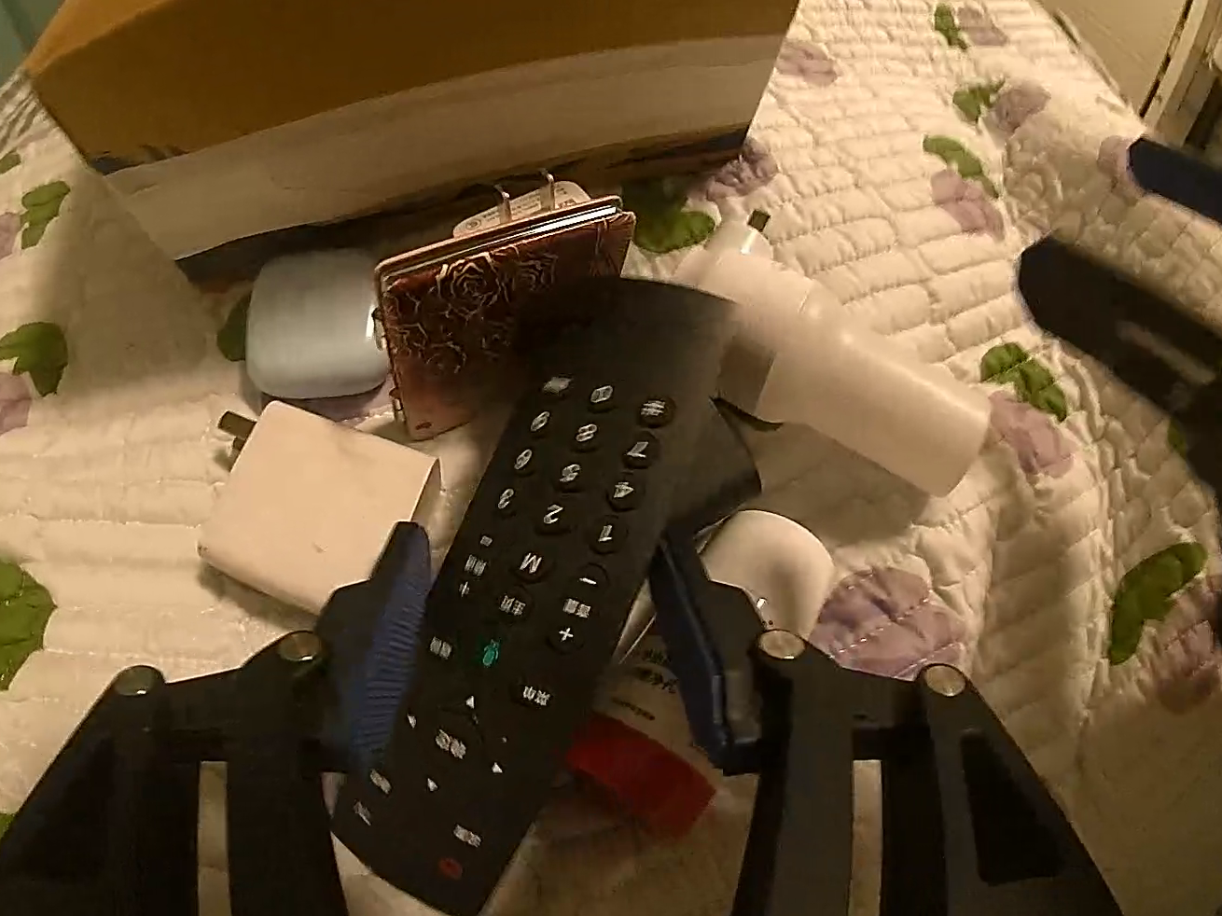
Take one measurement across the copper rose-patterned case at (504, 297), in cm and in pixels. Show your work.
True size ≈ 6.8 cm
Endpoints: (389, 361), (634, 226)
Size in pixels = √((634 − 389)² + (361 − 226)²) = 280 px
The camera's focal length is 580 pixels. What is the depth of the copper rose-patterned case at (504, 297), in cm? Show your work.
Depth = focal length × true size / size in pixels = 580 × 6.8 / 280 = 14.1 cm
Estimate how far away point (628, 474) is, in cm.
10.7
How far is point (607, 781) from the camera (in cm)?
8.7
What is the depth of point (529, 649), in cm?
9.6
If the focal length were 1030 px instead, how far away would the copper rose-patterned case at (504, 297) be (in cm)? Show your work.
Depth = focal length × true size / size in pixels = 1030 × 6.8 / 280 = 25.0 cm
